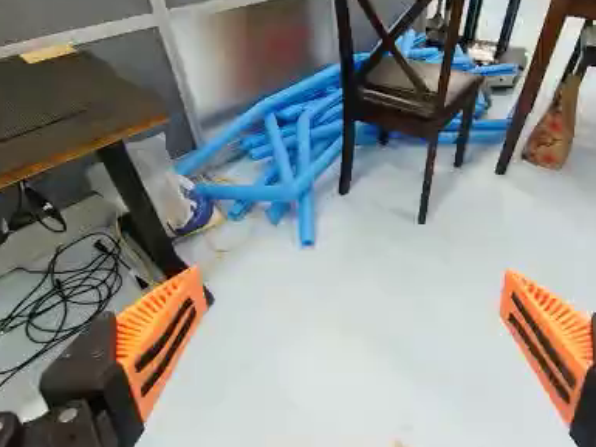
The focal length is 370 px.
nearer of the spot at [393, 90] and the spot at [531, 3]: the spot at [393, 90]
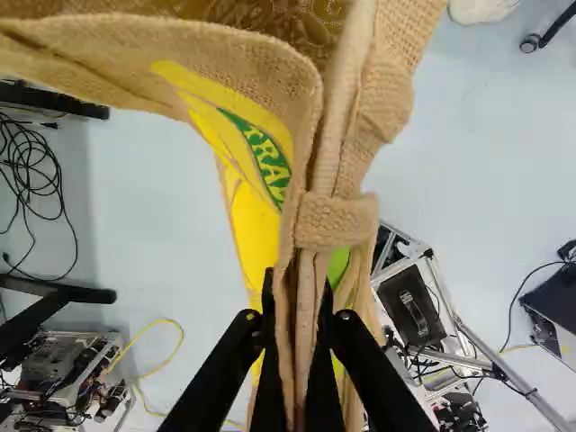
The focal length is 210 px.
nearer of the spot at [379, 284] and the spot at [480, 242]: the spot at [379, 284]
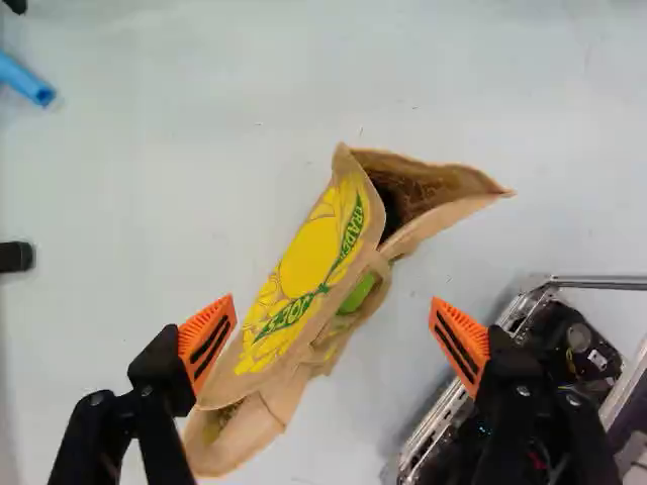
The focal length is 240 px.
nearer of the spot at [97, 418] and the spot at [240, 53]: the spot at [97, 418]
